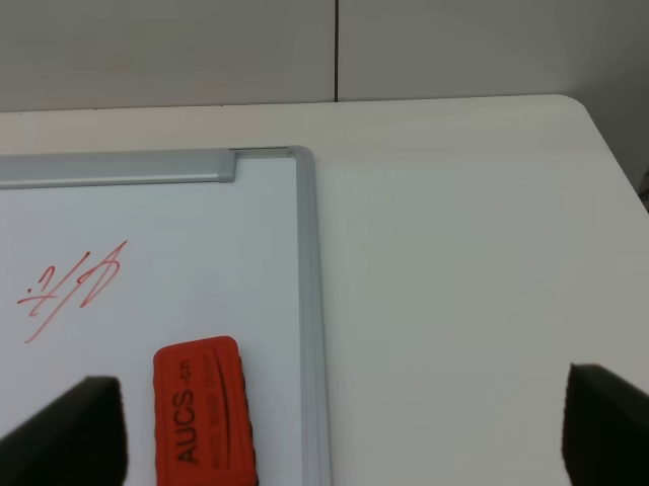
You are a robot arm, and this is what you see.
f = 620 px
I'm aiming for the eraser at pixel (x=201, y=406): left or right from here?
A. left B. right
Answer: A.
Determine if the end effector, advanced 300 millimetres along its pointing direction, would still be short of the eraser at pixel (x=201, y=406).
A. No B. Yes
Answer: A.
